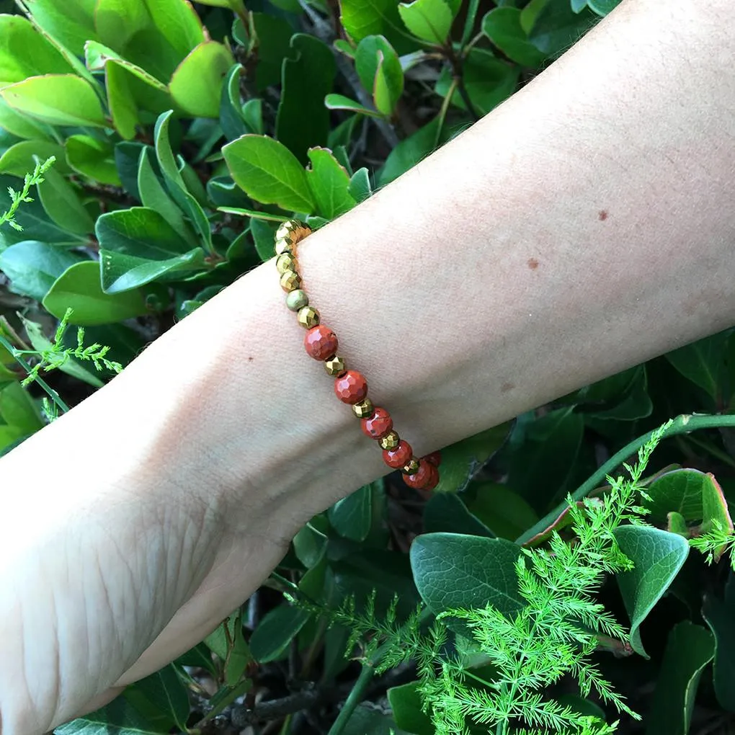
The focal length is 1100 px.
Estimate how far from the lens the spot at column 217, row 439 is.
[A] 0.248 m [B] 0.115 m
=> A
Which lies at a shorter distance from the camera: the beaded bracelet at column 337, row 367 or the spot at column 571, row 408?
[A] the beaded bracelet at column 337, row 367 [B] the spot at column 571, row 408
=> A
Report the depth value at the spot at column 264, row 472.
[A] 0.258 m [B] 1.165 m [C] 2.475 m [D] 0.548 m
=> A
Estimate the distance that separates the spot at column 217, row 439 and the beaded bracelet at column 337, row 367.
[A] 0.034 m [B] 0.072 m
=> A
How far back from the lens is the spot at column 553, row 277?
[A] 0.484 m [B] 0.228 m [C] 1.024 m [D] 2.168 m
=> B
